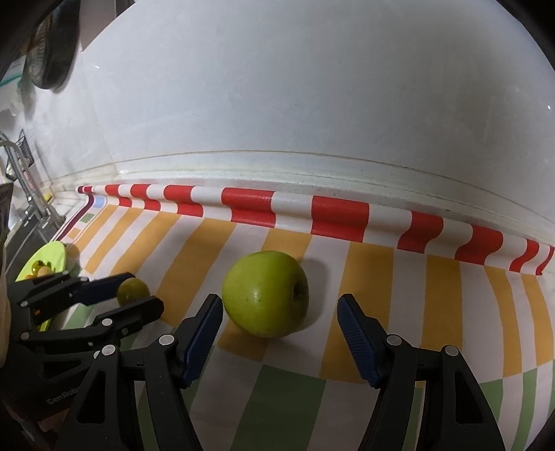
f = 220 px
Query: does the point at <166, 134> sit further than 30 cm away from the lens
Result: no
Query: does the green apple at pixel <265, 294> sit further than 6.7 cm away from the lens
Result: yes
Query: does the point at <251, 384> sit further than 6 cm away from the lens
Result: yes
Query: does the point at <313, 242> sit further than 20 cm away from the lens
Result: no
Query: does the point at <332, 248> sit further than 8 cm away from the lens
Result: yes
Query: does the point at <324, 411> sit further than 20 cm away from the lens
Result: no
